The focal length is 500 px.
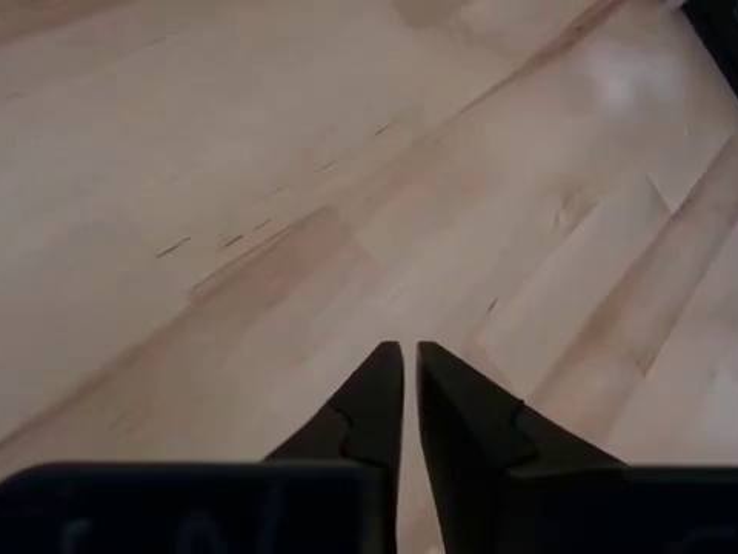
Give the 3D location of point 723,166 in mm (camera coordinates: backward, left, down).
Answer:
(-378, -269, -84)

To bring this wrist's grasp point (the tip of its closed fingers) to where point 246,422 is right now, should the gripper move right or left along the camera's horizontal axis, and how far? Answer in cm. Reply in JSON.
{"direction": "left", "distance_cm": 5.4}

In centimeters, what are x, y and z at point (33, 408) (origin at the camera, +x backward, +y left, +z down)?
(-15.3, 10.5, 4.1)

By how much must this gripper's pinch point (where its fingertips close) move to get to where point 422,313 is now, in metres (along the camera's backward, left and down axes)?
(-0.117, -0.014, -0.004)

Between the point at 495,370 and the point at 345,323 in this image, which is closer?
the point at 345,323

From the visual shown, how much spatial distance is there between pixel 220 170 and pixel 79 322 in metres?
0.077

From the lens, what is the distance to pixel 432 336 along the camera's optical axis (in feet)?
0.742

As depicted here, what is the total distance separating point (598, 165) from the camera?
0.308m

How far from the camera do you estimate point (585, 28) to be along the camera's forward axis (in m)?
0.335

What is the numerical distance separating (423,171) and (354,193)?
4.2cm

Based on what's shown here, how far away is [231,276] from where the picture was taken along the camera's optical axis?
0.626 feet

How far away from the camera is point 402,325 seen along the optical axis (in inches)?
8.65

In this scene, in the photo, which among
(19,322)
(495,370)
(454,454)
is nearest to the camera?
(454,454)

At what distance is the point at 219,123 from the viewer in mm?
202

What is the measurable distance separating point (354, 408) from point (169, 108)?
167 mm

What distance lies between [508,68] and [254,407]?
235 mm

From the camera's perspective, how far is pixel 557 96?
30.5 centimetres

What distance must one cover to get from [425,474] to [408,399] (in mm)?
32

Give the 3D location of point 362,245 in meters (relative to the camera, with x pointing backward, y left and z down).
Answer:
(-0.220, 0.003, -0.014)

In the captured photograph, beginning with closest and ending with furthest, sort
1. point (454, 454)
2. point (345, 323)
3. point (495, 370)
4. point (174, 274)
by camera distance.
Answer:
point (454, 454) → point (174, 274) → point (345, 323) → point (495, 370)

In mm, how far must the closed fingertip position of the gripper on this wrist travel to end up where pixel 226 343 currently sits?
98

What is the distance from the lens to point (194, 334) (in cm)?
18.0

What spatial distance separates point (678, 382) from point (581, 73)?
0.202m

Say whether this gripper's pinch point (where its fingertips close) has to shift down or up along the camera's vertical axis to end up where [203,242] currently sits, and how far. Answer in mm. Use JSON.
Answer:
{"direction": "up", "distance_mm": 33}

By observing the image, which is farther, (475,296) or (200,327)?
(475,296)

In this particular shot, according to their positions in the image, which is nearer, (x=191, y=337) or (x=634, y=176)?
(x=191, y=337)

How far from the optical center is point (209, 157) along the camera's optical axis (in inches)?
7.77
